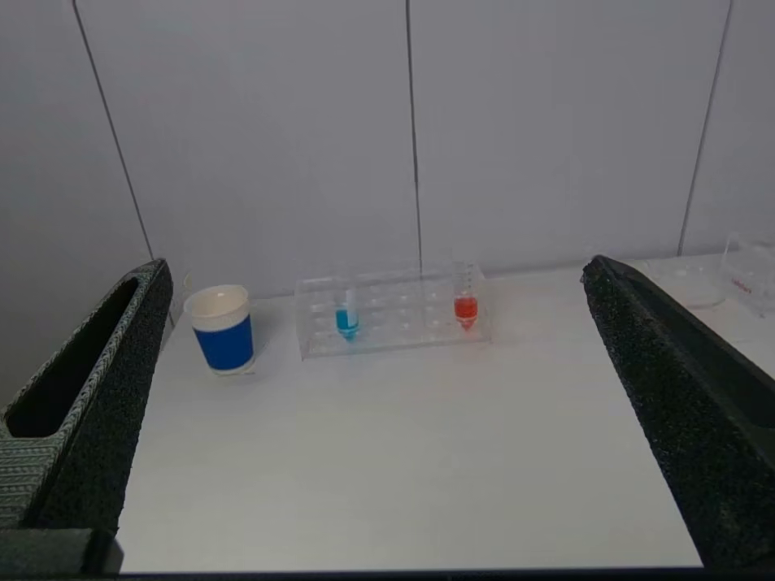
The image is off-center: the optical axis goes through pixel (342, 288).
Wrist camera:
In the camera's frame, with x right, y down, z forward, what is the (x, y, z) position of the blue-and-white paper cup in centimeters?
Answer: [-14.0, 4.8, 60.6]
